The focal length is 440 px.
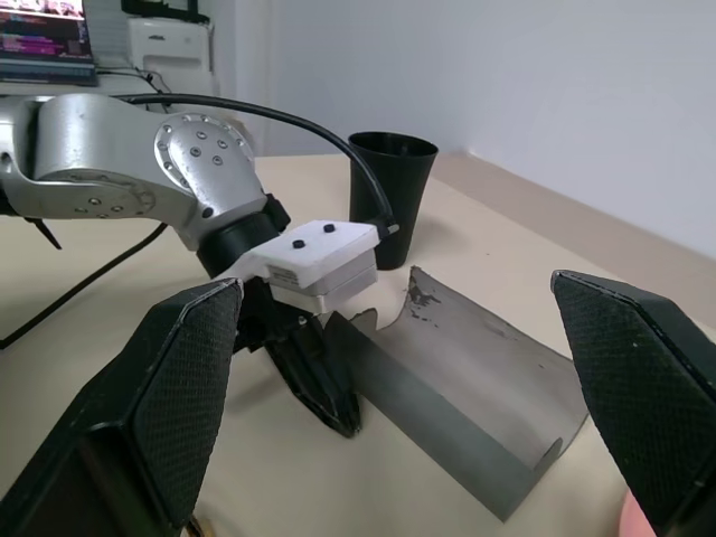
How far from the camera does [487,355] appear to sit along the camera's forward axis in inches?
12.74

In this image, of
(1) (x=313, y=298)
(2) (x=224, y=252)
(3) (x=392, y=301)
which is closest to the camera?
(1) (x=313, y=298)

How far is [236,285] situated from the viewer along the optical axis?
0.100 m

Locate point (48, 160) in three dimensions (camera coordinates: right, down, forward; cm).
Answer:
(-14.1, -5.0, 20.2)

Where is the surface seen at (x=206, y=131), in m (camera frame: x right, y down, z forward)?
(-0.080, -0.075, 0.241)

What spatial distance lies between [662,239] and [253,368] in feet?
1.895

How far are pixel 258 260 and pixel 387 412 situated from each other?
0.126m

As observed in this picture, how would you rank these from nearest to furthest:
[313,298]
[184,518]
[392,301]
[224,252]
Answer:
[184,518], [313,298], [224,252], [392,301]

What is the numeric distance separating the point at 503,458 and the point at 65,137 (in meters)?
0.271

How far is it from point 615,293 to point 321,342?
0.615ft

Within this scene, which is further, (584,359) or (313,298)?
(313,298)

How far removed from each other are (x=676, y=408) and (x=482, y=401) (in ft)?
0.763

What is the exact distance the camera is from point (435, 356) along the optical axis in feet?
1.034

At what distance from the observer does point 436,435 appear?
24.5cm

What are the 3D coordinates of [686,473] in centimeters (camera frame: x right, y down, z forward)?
(4.7, 2.9, 6.1)

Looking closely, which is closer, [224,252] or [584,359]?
[584,359]

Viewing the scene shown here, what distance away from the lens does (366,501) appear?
21.8cm

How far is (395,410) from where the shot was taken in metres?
0.260

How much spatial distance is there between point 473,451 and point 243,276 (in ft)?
0.500

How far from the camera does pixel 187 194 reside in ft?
0.738

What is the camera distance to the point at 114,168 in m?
0.208

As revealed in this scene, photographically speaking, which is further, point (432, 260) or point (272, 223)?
point (432, 260)

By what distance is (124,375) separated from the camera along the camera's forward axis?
6.1 centimetres
